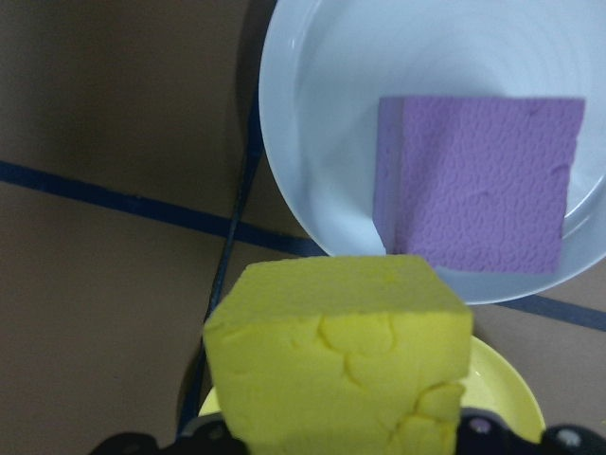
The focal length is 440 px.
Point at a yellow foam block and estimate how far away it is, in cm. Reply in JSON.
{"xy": [342, 350], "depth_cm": 10.1}
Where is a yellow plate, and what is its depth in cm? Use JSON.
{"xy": [501, 398], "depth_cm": 25.0}
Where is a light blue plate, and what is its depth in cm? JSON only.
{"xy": [322, 115], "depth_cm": 21.2}
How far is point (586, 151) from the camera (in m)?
0.21
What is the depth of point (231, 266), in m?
0.24
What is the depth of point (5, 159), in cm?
22.6
